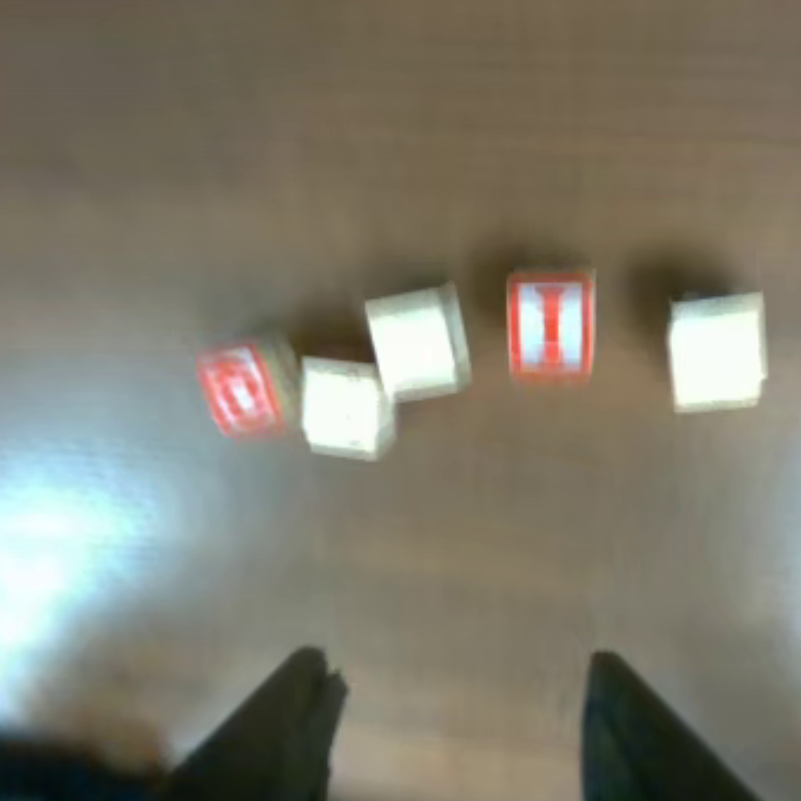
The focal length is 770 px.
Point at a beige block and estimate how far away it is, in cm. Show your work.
Location: (719, 352)
Opposite edges: (670, 355), (767, 349)
Apparent size = √((767 − 670)² + (355 − 349)²) = 97 px
Actual size ≈ 3.5 cm
Depth = focal length × actual size / apparent size = 770 × 3.5 / 97 = 27.8 cm
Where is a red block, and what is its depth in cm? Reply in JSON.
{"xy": [246, 385], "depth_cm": 33.1}
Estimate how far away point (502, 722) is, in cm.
37.5
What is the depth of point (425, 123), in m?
0.318
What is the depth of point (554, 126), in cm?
30.7
